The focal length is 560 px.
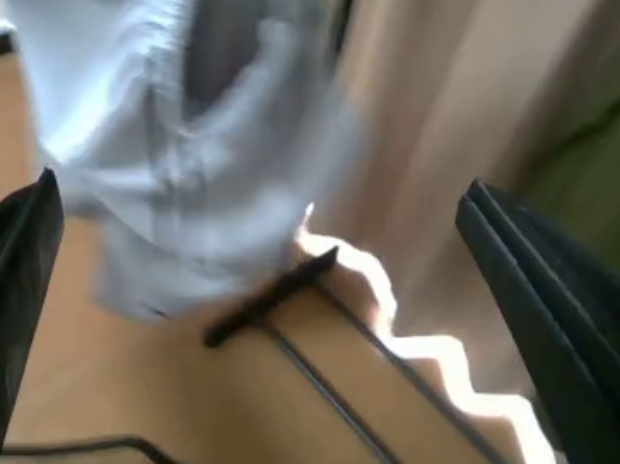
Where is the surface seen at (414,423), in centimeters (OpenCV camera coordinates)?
(19.7, 37.4, 112.5)

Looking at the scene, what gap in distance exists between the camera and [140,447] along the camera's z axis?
1.015 metres

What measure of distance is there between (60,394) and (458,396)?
0.800 meters

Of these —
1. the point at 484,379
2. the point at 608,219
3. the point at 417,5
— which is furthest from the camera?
the point at 484,379

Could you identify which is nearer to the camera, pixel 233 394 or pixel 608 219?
pixel 608 219

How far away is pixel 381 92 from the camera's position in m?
1.007

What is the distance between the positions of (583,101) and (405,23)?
11.91 inches

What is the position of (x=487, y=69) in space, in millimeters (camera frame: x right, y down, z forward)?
(252, -235, 845)

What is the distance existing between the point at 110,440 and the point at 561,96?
36.69 inches

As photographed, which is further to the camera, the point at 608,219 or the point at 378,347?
the point at 378,347

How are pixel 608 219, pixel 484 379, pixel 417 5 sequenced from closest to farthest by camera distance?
pixel 608 219 < pixel 417 5 < pixel 484 379

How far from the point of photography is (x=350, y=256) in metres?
1.357

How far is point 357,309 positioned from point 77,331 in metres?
0.613

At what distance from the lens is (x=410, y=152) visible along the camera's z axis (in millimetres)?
1106

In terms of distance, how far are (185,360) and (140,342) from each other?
0.105 metres

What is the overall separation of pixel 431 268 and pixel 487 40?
392 mm

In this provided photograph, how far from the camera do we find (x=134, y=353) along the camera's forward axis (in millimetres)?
1126

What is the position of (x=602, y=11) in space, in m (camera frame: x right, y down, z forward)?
(0.305, -0.235, 0.635)

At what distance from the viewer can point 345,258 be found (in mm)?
1353

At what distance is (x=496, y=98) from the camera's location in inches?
30.22

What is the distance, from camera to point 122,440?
3.344ft

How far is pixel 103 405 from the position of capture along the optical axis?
1.054 m

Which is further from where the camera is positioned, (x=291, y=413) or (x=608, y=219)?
(x=291, y=413)
